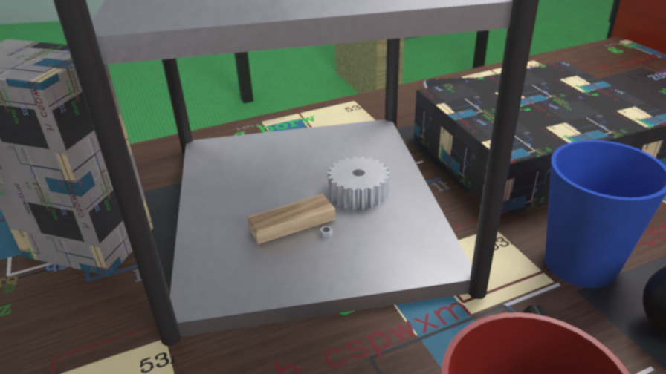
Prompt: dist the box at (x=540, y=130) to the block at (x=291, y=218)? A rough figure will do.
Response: 0.25 metres

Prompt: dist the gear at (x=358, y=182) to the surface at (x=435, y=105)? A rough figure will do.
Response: 0.14 metres

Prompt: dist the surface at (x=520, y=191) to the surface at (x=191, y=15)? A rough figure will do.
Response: 0.34 metres

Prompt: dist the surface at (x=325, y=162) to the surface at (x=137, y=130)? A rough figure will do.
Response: 2.13 metres

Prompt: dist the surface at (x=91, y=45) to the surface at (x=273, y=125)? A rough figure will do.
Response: 0.41 metres

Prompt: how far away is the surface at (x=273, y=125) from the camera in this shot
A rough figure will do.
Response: 0.68 metres

